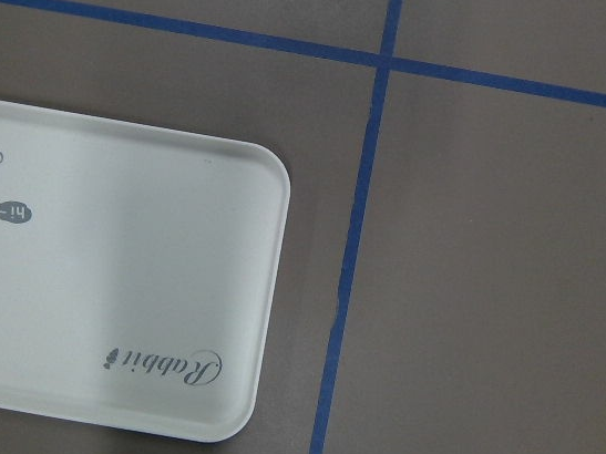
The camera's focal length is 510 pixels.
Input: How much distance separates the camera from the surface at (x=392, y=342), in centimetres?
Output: 39.3 centimetres
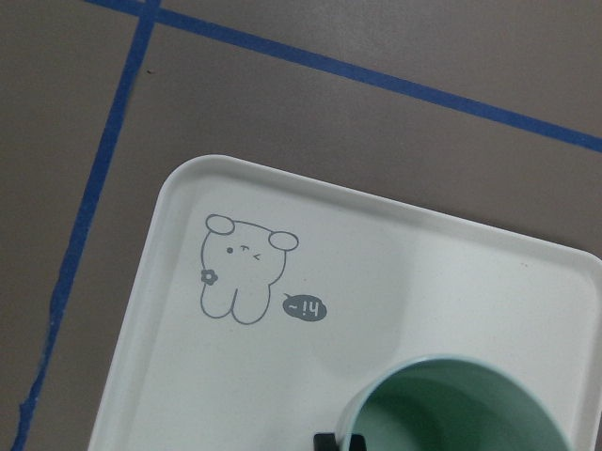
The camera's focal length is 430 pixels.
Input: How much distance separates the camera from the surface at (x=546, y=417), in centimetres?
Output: 18.8 centimetres
